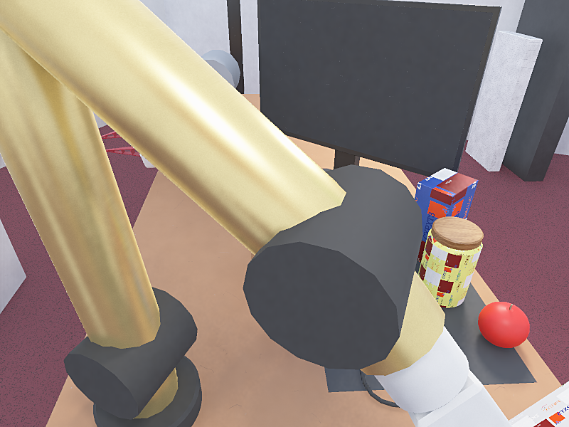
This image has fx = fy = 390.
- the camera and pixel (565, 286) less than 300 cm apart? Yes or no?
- yes
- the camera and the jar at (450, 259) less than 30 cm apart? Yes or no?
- no
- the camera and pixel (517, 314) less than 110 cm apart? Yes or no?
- yes
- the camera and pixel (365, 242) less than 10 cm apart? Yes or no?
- no
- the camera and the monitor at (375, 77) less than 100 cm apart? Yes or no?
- yes
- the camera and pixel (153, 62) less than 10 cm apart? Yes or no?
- no
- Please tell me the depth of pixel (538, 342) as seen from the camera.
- 146.2 cm
